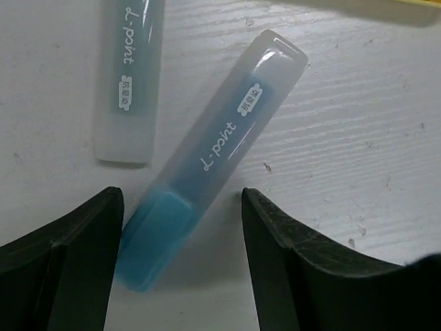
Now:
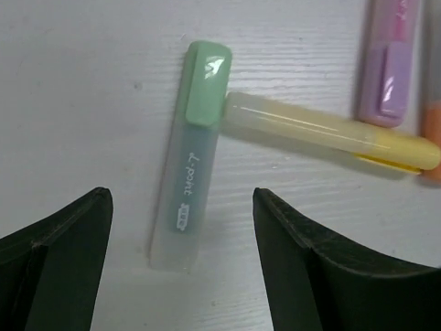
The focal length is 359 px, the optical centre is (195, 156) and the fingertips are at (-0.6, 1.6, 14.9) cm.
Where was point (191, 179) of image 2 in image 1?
[131, 42]
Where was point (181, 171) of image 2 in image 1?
[118, 33]
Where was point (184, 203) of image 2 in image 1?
[125, 75]
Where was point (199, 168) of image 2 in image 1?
[141, 28]
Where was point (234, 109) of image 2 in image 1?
out of view
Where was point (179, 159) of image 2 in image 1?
[115, 18]
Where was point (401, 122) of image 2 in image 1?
out of view
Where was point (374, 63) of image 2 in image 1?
out of view
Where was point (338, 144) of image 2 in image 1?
out of view
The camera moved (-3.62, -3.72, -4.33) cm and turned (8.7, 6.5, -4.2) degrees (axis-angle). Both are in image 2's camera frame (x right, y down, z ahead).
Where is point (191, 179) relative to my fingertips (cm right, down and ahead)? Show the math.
Same point in image 1: (131, 42)
Lens distortion: small
With the camera's turn undone = (131, 42) rotated by (-8.7, -6.5, 4.2) degrees = (98, 92)
Parallax in x = 98 - 191 = -93 px
Pixels from centre = 98 - 195 = -97 px
Depth = (focal length * move right - pixels from centre * move ahead) / parallax = (359 * (-3.62) - (-97) * (-4.33)) / (-93) = (-1299.58 - 420.01) / (-93) = -1719.59 / (-93) = 18.5 cm
Right of the camera = (x - centre x) * depth / focal length = (191 - 195) * 18.5 / 359 = -0.2 cm
Down from the camera = (y - centre y) * depth / focal length = (179 - 156) * 18.5 / 359 = 1.2 cm
Offset = (right, down, depth) - fingertips = (-0.2, 1.2, 18.5) - (-0.6, 1.6, 14.9) = (0.4, -0.4, 3.6) cm
Between the fingers? no
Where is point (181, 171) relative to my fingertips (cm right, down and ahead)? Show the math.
Same point in image 1: (118, 33)
Lens distortion: small
With the camera's turn undone = (118, 33) rotated by (-8.7, -6.5, 4.2) degrees = (85, 82)
Parallax in x = 85 - 181 = -96 px
Pixels from centre = 85 - 195 = -110 px
Depth = (focal length * move right - pixels from centre * move ahead) / parallax = (359 * (-3.62) - (-110) * (-4.33)) / (-96) = (-1299.58 - 476.3) / (-96) = -1775.88 / (-96) = 18.5 cm
Right of the camera = (x - centre x) * depth / focal length = (181 - 195) * 18.5 / 359 = -0.7 cm
Down from the camera = (y - centre y) * depth / focal length = (171 - 156) * 18.5 / 359 = 0.8 cm
Offset = (right, down, depth) - fingertips = (-0.7, 0.8, 18.5) - (-0.6, 1.6, 14.9) = (-0.1, -0.8, 3.6) cm
Between the fingers? no
